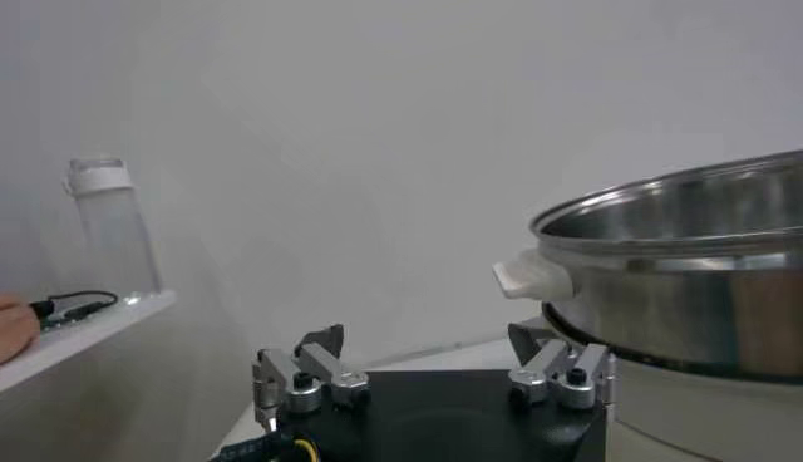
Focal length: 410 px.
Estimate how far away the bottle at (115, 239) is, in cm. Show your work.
True size ~ 19.9 cm
Opposite edges: (91, 159), (134, 298)
Apparent size = sqrt((134 - 91)**2 + (298 - 159)**2) = 145 px
Distance from the camera = focal length * true size / apparent size = 410 * 19.9 / 145 = 56.3 cm
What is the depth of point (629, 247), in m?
0.223
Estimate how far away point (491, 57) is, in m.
0.614
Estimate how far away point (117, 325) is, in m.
0.492
